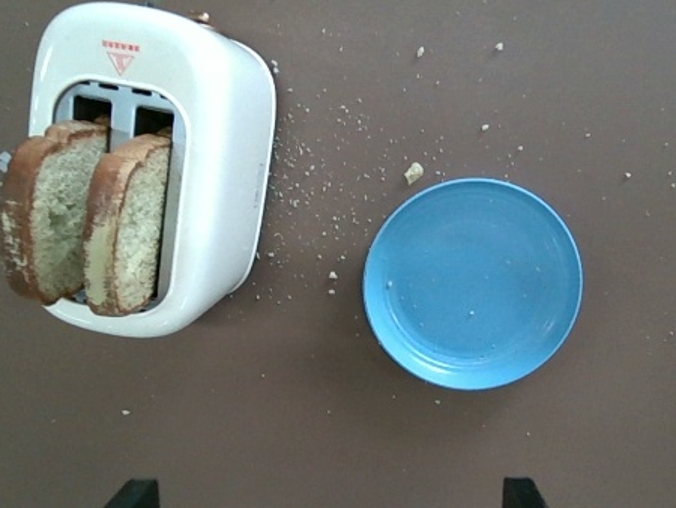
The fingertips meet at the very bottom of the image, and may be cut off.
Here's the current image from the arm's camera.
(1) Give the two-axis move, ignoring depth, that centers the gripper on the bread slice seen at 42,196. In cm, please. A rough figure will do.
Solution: Left: 17 centimeters; up: 9 centimeters.
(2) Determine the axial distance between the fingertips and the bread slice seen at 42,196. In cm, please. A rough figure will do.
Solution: 17 centimeters.
